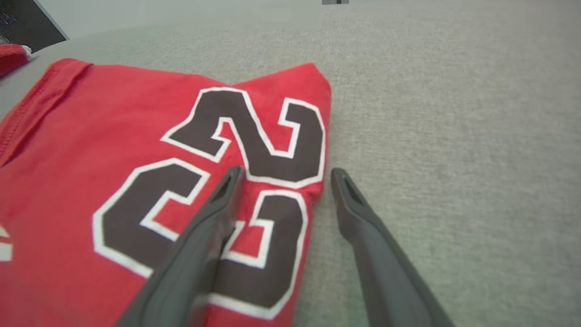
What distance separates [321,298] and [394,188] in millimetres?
59

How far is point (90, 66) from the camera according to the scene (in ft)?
0.512

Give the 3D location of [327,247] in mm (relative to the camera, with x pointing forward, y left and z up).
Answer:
(95, -17, -37)

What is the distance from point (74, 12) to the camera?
0.703 m

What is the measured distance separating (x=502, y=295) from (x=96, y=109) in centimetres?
21.7

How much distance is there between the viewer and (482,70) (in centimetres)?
14.6

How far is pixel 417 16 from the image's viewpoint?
21.1 centimetres

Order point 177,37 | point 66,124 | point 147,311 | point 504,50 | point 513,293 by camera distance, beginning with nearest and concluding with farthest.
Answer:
1. point 147,311
2. point 513,293
3. point 66,124
4. point 504,50
5. point 177,37

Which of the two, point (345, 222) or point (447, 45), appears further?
point (447, 45)

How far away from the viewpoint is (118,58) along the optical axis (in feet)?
0.838

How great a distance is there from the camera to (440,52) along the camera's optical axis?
16.3 cm

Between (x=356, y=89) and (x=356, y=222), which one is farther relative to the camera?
(x=356, y=89)

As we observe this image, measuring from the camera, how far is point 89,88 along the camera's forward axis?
14.3 cm

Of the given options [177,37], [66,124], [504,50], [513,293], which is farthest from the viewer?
[177,37]

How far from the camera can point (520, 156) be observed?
0.104m

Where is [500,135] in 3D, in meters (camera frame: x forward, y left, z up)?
(0.113, -0.112, 0.014)

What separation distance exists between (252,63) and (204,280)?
0.174 meters

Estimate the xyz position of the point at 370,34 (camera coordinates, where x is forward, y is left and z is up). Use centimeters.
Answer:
(19.5, -7.3, 11.3)

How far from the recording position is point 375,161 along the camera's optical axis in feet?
0.377

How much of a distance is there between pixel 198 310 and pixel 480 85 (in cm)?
18.9

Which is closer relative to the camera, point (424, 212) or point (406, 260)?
point (406, 260)

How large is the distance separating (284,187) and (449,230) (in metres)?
0.072

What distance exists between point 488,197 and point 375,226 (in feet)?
0.211
